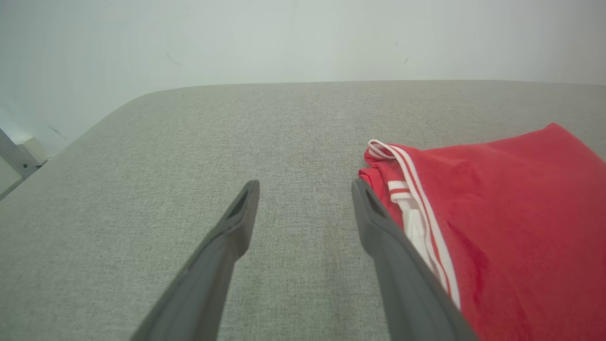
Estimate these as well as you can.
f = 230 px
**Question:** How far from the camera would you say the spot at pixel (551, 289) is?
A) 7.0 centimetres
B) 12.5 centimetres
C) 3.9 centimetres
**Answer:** B) 12.5 centimetres

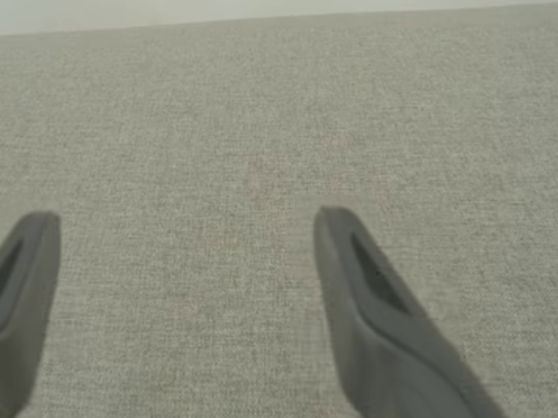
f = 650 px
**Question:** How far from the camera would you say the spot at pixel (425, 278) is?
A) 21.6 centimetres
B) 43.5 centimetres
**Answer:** A) 21.6 centimetres

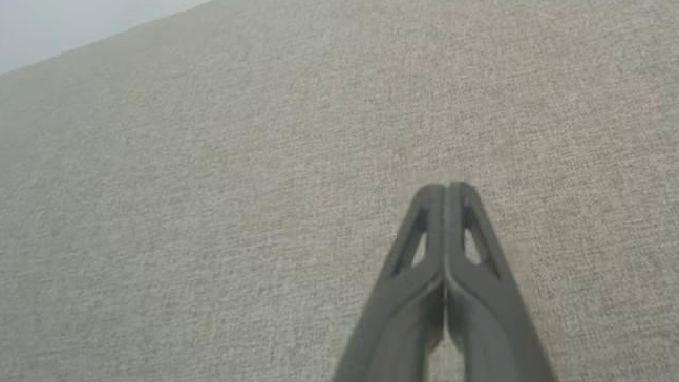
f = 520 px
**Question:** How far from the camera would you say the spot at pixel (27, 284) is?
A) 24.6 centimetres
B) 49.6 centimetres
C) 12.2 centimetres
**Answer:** A) 24.6 centimetres

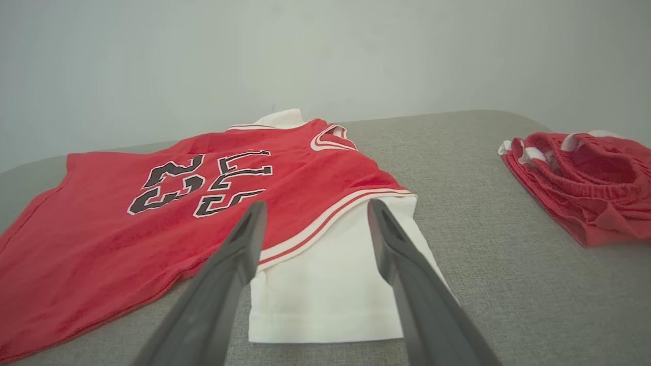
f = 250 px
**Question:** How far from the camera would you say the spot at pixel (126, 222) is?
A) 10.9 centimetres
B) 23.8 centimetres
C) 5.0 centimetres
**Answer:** B) 23.8 centimetres

